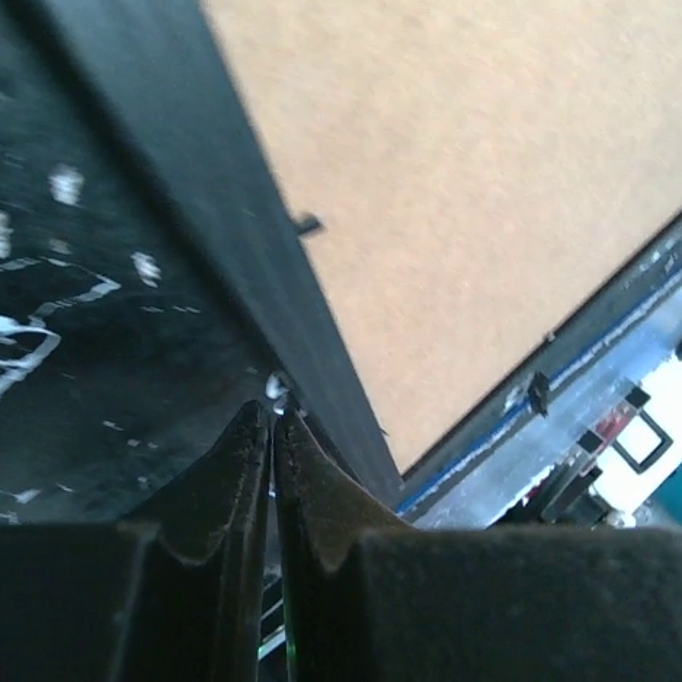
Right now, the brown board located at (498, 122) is 0.089 metres from the gripper tips.
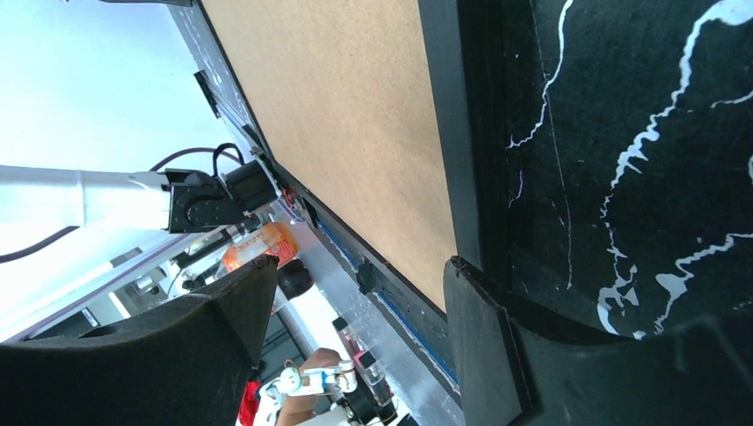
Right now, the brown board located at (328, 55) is 0.099 metres from the gripper tips.
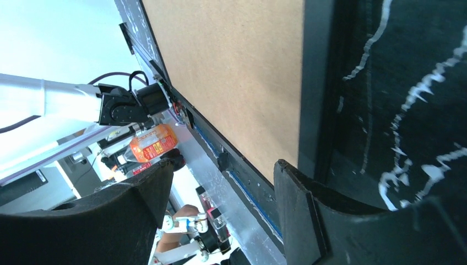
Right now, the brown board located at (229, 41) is 0.093 metres from the gripper tips.
